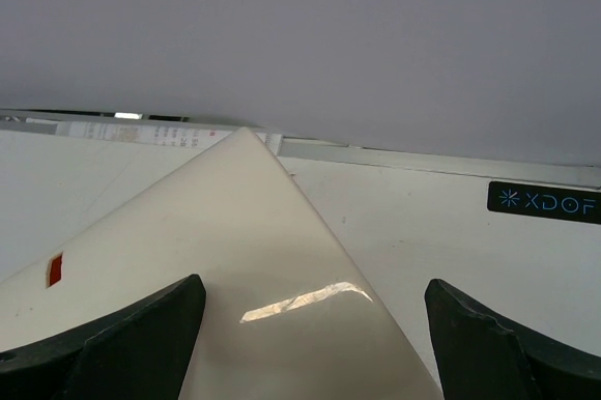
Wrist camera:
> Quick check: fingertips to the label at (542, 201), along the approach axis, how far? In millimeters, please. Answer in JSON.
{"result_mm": 207}
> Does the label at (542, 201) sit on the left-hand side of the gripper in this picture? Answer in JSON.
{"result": false}
